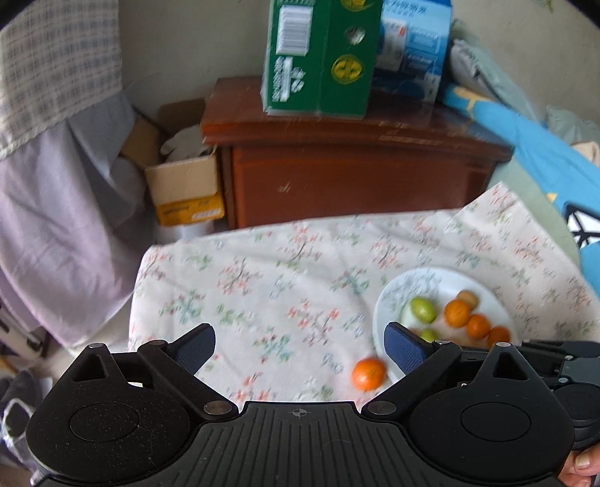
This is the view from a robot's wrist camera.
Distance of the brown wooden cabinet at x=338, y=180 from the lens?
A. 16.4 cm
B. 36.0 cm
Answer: B
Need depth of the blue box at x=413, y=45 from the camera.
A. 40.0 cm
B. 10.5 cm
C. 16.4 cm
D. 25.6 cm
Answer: A
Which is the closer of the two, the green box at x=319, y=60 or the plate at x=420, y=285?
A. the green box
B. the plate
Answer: A
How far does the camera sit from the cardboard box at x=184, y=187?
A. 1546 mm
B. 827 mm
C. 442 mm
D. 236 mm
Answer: C
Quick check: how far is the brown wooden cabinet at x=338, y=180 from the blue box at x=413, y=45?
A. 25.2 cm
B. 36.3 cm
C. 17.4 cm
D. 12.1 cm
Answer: B
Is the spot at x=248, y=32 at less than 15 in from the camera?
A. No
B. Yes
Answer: A
